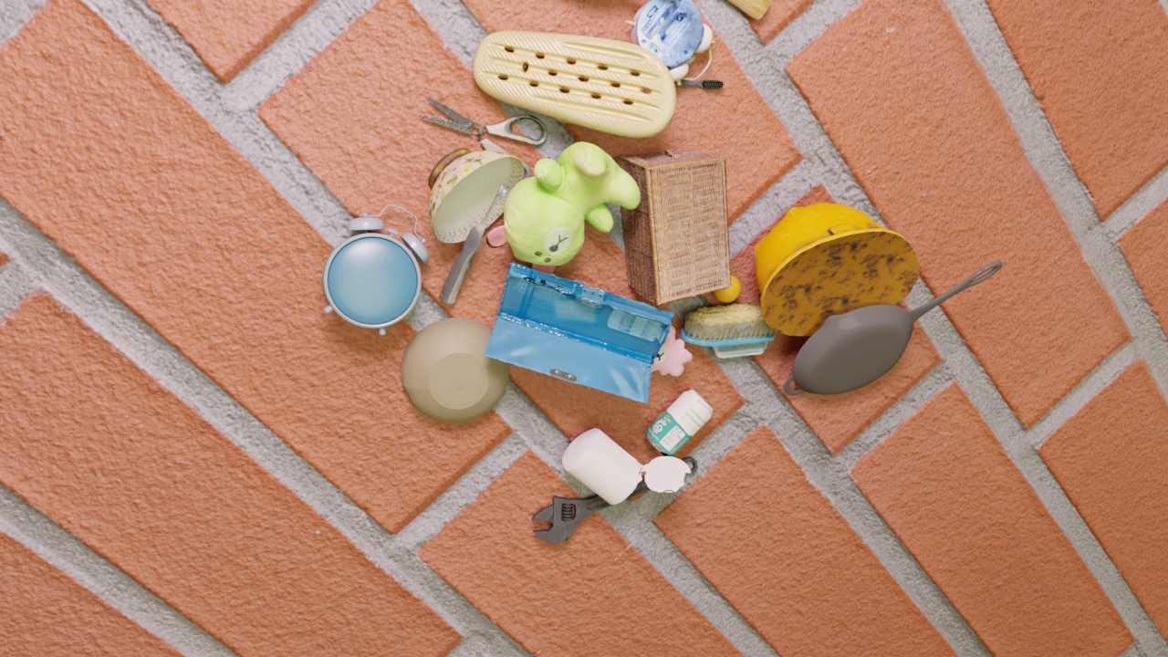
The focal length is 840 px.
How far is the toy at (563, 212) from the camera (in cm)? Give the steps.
Opposite edges: (513, 254), (618, 164)
Physical size across the line of sight ≈ 17.9 cm
Apparent size = √((618 - 513)² + (254 - 164)²) = 138 px
Depth = focal length · physical size / apparent size = 840 · 17.9 / 138 = 109.0 cm
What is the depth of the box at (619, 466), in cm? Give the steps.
Opposite edges: (564, 450), (681, 487)
Physical size across the line of sight ≈ 17.8 cm
Apparent size = √((681 - 564)² + (487 - 450)²) = 123 px
Depth = focal length · physical size / apparent size = 840 · 17.8 / 123 = 121.6 cm
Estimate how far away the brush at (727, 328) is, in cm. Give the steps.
Opposite edges: (682, 338), (772, 329)
Physical size across the line of sight ≈ 13.2 cm
Apparent size = √((772 - 682)² + (338 - 329)²) = 90 px
Depth = focal length · physical size / apparent size = 840 · 13.2 / 90 = 123.2 cm
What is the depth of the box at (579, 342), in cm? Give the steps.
Opposite edges: (498, 307), (657, 356)
Physical size across the line of sight ≈ 21.9 cm
Apparent size = √((657 - 498)² + (356 - 307)²) = 166 px
Depth = focal length · physical size / apparent size = 840 · 21.9 / 166 = 110.8 cm
